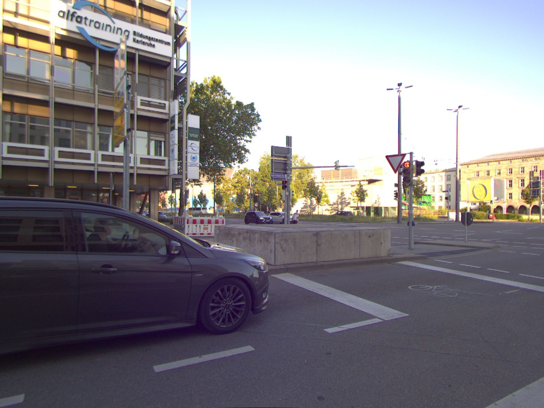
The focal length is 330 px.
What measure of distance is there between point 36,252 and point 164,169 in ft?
74.0

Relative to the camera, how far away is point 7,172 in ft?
65.5

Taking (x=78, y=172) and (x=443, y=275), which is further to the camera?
(x=78, y=172)

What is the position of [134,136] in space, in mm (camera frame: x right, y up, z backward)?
(-11444, 5426, -27576)

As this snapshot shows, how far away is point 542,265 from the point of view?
29.1ft

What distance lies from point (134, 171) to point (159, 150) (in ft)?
18.0

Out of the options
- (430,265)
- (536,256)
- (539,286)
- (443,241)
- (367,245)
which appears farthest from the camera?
(443,241)

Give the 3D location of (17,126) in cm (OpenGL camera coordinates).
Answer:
(-1891, 551, -2439)

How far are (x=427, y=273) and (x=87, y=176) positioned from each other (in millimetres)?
22202

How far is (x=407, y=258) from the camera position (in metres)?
9.46

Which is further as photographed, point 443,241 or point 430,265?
point 443,241

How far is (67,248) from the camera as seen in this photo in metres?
3.03

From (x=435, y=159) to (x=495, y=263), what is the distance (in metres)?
36.3

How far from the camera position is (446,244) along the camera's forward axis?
13219 mm

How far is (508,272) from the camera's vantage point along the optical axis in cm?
785

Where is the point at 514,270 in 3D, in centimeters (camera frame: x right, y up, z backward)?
(573, -152, -807)

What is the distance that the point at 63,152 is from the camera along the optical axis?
21657 mm

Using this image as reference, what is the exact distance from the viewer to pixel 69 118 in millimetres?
22045

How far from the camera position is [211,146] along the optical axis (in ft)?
113

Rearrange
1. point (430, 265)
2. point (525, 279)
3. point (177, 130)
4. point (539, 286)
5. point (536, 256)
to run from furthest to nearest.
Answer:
point (177, 130) > point (536, 256) > point (430, 265) > point (525, 279) > point (539, 286)

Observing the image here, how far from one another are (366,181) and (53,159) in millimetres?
67414

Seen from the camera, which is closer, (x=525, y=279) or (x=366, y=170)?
(x=525, y=279)

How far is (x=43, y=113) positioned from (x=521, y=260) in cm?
2548
